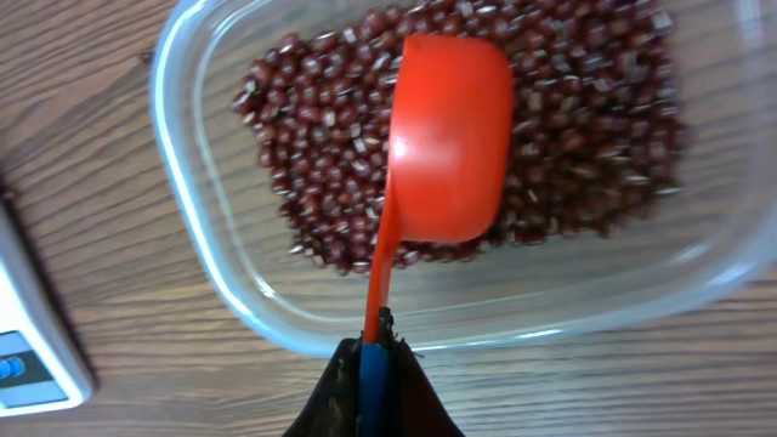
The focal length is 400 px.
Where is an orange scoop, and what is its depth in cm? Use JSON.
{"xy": [452, 111], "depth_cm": 9.5}
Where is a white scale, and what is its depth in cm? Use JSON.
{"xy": [46, 381], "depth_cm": 24.6}
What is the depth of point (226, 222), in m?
0.206
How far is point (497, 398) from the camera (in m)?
0.193
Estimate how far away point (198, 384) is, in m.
0.239
